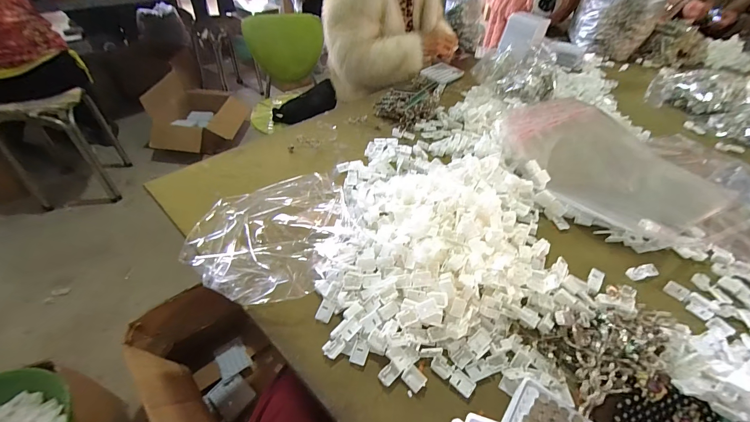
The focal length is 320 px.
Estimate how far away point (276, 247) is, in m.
0.452
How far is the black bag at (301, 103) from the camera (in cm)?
138.4
